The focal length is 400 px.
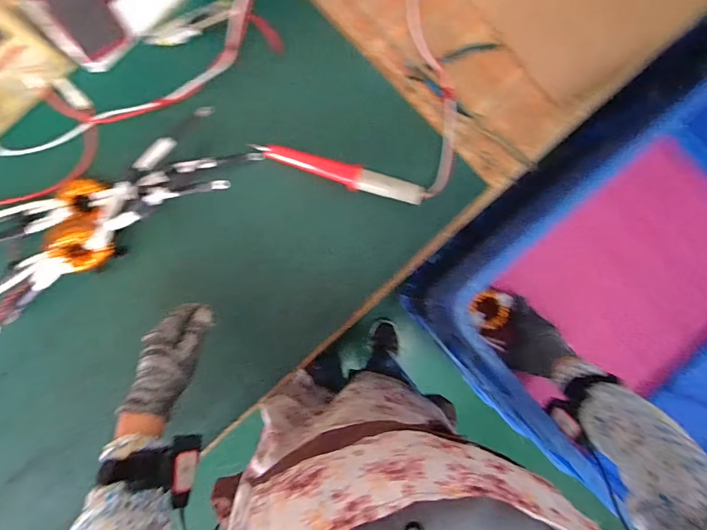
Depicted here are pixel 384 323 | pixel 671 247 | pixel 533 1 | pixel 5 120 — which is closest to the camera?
pixel 5 120

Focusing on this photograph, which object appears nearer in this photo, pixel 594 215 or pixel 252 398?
pixel 252 398

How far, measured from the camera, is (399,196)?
0.606 meters

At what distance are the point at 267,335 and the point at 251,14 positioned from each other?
0.512 m

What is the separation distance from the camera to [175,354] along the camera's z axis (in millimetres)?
444

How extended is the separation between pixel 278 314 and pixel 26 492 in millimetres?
480

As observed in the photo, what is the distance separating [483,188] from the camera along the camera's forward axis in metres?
0.647

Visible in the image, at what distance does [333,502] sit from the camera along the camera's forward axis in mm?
261

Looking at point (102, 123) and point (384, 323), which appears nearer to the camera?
point (102, 123)

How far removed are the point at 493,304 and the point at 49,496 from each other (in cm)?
78.1

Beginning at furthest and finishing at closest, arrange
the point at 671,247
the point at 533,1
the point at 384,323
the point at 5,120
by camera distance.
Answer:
1. the point at 384,323
2. the point at 671,247
3. the point at 533,1
4. the point at 5,120

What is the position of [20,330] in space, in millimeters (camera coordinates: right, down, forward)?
(-519, 101, 611)

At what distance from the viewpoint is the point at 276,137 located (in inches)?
25.76

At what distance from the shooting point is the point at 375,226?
2.185ft

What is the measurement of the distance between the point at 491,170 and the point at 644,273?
0.405 m

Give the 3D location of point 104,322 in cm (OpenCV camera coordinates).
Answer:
(-39.8, 9.1, 62.8)

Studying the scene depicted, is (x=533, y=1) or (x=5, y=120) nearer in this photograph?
(x=5, y=120)

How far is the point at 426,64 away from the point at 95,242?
0.570m

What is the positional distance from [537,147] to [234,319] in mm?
573

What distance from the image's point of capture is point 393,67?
644mm

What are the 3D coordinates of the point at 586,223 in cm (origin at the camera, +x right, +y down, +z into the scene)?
(46.3, -8.5, 80.3)

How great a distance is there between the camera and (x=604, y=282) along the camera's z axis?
82.3 cm

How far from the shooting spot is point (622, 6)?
57.1 centimetres
